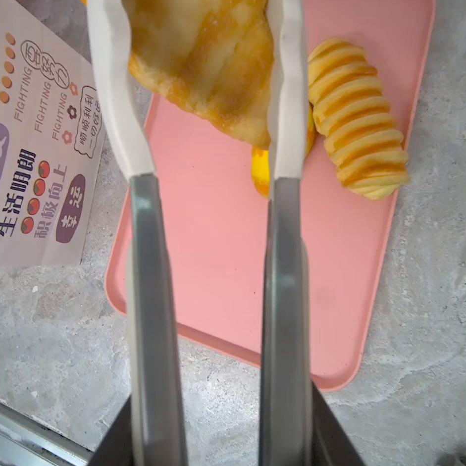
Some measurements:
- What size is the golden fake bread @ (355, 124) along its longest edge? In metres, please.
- 0.143 metres
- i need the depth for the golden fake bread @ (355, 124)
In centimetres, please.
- 27.9 centimetres
